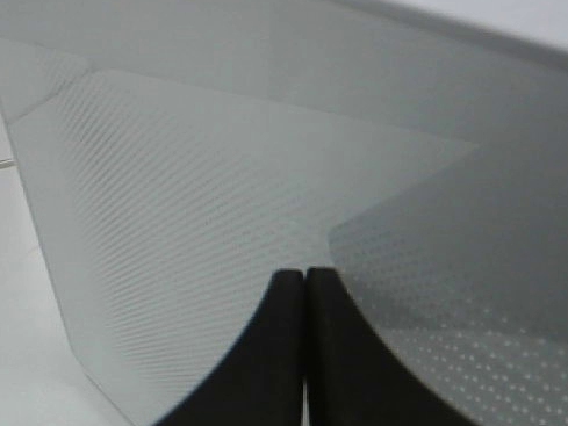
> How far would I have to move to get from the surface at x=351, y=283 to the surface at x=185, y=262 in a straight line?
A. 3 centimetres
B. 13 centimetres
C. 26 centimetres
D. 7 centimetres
D. 7 centimetres
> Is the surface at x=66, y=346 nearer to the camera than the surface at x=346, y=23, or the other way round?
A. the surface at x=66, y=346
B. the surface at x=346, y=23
B. the surface at x=346, y=23
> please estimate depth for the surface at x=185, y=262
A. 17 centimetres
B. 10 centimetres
A. 17 centimetres
